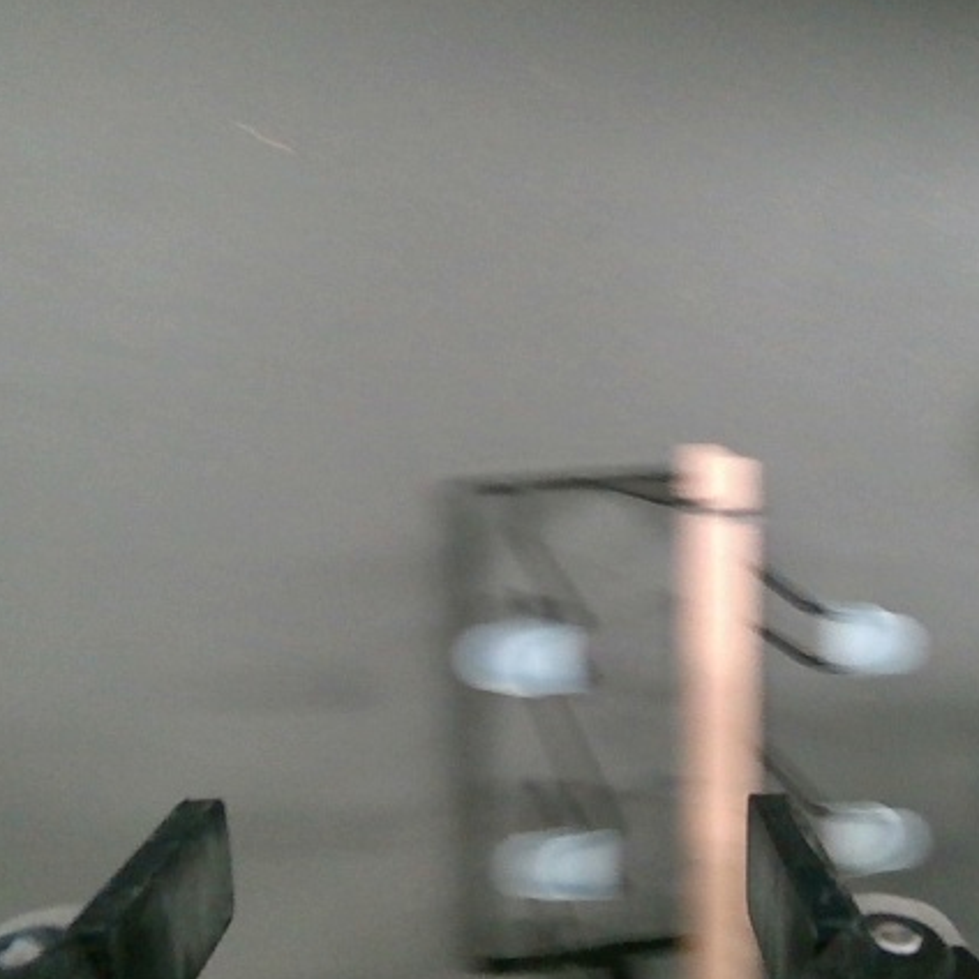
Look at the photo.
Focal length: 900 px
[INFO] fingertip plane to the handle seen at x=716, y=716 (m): 0.09
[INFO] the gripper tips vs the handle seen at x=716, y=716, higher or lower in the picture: lower
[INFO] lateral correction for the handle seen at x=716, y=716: right
